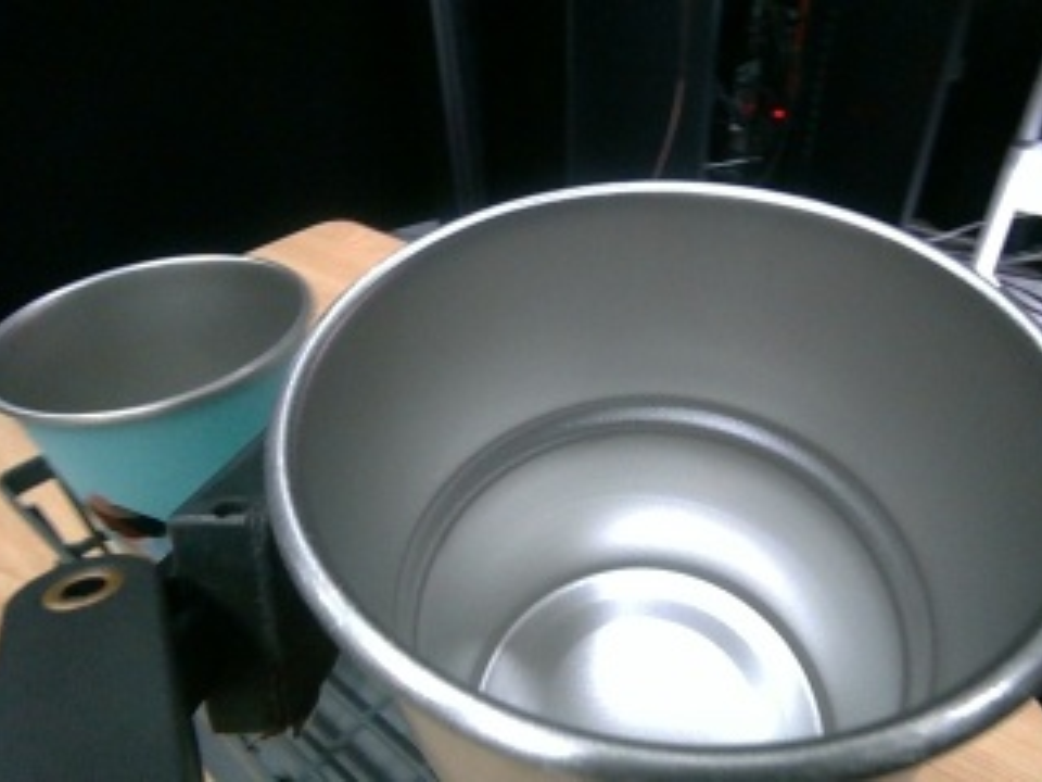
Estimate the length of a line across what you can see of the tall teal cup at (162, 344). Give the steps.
Physical size ≈ 8.2 cm
Opposite edges: (45, 457), (252, 259)
Apparent size = √((252 − 45)² + (457 − 259)²) = 286 px
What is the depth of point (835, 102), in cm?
179.7
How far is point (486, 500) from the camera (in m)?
0.116
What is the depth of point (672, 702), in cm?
11.5
